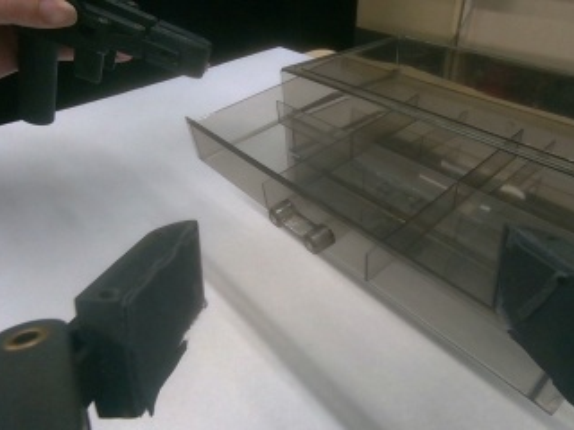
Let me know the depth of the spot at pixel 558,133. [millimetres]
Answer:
Approximately 263 millimetres
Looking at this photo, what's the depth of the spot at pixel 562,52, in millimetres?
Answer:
Approximately 1186 millimetres
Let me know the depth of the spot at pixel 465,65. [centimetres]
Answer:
Approximately 29.7 centimetres
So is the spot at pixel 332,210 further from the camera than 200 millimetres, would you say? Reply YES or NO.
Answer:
NO
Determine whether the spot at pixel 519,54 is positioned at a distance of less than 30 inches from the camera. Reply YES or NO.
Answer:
NO
